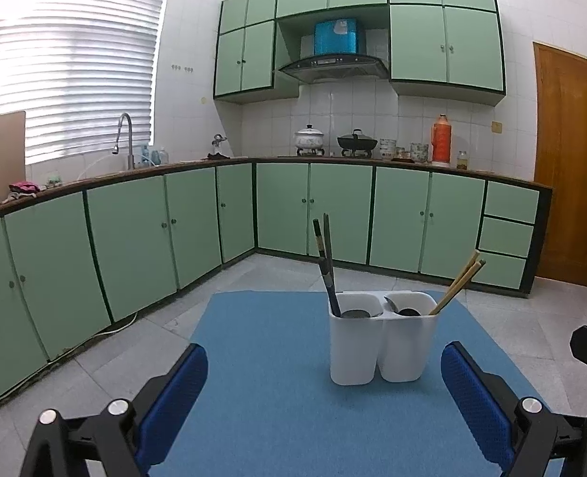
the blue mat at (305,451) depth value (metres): 0.27
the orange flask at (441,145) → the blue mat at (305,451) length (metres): 1.81
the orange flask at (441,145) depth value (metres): 1.60
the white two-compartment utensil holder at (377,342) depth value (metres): 0.35
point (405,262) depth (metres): 1.85
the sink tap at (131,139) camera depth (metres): 1.62
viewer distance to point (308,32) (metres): 2.15
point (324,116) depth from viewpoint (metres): 2.38
